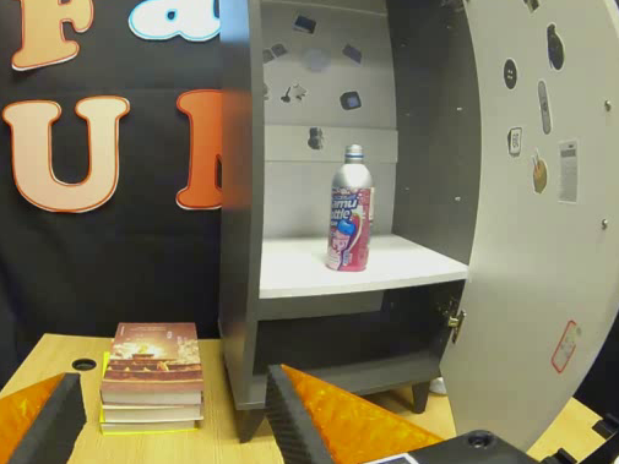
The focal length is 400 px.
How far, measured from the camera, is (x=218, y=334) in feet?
3.195

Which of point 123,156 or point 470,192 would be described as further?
point 123,156

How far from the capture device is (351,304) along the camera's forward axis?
840 millimetres

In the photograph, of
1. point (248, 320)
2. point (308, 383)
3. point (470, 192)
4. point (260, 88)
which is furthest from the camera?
point (470, 192)

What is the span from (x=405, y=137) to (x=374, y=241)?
0.824 feet

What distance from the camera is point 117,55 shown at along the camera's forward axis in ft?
2.484

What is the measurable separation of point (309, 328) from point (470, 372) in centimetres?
34.1

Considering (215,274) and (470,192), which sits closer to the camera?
(470,192)

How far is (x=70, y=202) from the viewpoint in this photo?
0.793m

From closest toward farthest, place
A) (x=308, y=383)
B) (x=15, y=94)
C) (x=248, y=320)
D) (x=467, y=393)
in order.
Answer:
(x=308, y=383)
(x=248, y=320)
(x=467, y=393)
(x=15, y=94)

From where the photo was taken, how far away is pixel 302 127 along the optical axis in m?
0.757

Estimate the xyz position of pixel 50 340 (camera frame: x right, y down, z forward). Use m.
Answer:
(-0.630, 0.340, 0.807)

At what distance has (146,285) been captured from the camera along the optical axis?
0.891 metres

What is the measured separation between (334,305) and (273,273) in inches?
12.12

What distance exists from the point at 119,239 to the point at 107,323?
10.67 inches

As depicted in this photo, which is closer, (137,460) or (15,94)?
(137,460)

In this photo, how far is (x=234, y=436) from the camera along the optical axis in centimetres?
60.6

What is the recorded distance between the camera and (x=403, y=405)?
707 millimetres

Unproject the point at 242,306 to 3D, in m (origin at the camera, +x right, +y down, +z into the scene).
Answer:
(-0.087, 0.115, 0.517)

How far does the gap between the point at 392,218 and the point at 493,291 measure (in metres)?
0.364

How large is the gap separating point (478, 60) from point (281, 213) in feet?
1.616

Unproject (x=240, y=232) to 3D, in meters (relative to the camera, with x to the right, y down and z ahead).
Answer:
(-0.096, 0.000, 0.547)

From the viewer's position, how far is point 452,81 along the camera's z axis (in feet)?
2.029
